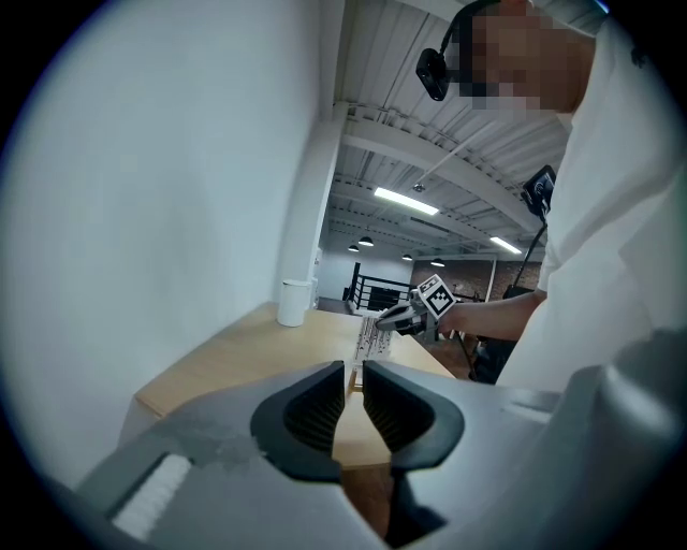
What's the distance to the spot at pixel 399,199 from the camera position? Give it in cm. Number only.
240.5
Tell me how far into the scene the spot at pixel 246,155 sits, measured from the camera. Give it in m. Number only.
0.497
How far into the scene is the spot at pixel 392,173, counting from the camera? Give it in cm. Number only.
254.0
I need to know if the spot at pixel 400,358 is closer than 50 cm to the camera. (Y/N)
N.
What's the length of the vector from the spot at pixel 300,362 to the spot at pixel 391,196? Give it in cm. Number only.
257.1
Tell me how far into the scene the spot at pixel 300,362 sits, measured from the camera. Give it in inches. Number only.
20.5
